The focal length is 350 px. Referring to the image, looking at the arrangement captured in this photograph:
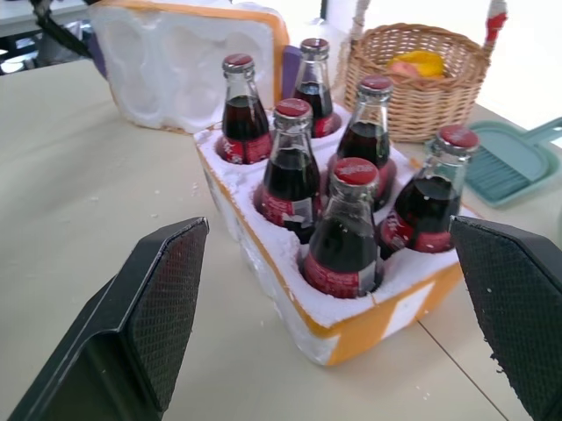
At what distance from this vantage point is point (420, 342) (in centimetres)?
31.7

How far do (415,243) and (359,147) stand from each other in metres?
0.093

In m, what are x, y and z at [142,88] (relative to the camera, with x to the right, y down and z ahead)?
(-0.190, -0.173, 0.486)

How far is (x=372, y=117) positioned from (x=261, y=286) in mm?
192

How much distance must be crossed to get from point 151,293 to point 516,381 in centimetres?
7.7

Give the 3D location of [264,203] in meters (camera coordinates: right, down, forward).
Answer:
(-0.011, -0.006, 0.301)

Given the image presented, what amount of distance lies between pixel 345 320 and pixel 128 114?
1.544 feet

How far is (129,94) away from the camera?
0.496 metres

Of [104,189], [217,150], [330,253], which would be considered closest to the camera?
[330,253]

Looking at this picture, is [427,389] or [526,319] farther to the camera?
[427,389]

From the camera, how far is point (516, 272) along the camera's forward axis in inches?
2.83

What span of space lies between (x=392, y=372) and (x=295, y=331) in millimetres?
94

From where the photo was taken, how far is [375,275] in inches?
10.24

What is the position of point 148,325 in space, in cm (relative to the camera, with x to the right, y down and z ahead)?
(-2.4, 2.1, 6.3)

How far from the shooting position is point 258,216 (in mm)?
297

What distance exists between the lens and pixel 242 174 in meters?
0.333

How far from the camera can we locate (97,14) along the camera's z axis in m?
0.437

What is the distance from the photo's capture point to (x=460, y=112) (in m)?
0.530

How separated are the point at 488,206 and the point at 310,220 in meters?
0.286

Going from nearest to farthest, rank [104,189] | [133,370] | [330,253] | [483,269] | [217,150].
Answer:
[133,370], [483,269], [330,253], [217,150], [104,189]

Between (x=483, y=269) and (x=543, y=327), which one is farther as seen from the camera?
(x=483, y=269)

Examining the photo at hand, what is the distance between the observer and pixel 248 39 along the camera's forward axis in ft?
1.409

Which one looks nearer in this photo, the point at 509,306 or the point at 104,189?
the point at 509,306
